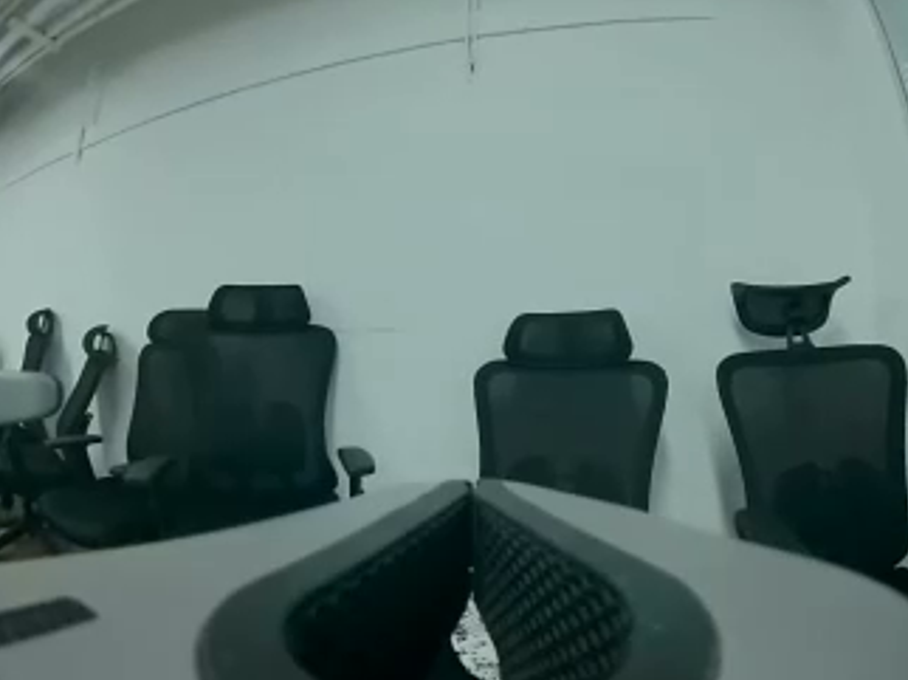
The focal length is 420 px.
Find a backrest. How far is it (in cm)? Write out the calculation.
Pixel: (571, 413)
Endpoints: (474, 382), (660, 415)
Apparent size = sqrt((660 - 474)**2 + (415 - 382)**2) = 189 px
Actual size ~ 50.6 cm
Depth = focal length * actual size / apparent size = 420 * 50.6 / 189 = 112.4 cm
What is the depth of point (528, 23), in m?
1.411
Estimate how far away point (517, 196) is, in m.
1.353
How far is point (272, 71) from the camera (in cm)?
162.8
